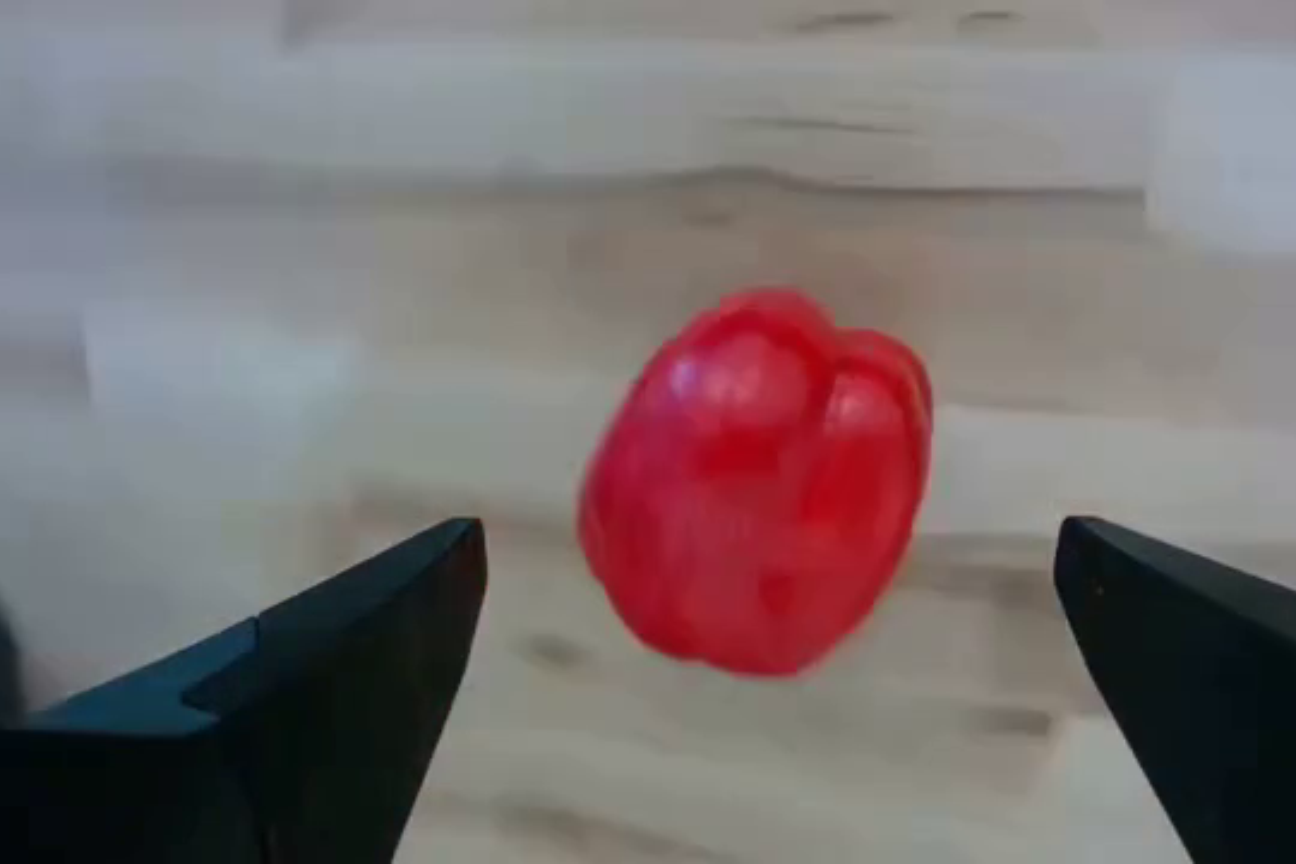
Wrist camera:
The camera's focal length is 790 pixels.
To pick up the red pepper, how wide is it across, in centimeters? 6.9 centimetres
